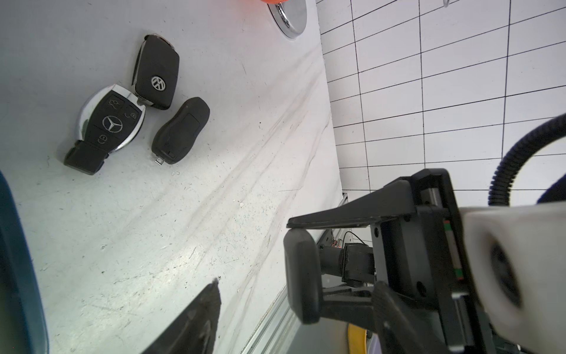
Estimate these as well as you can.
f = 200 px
The black car key at (175, 137) — how far ahead of the fingertips along the approach axis (millimeters)? Answer in JSON. Answer: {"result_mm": 139}
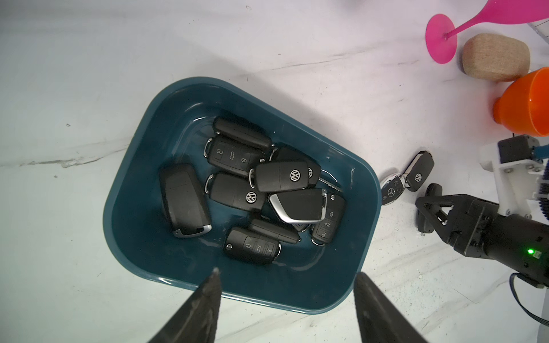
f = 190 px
The black car key at (250, 247) — how far ahead of the fingertips along the approach axis (millimeters)? Answer in JSON. Answer: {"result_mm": 99}
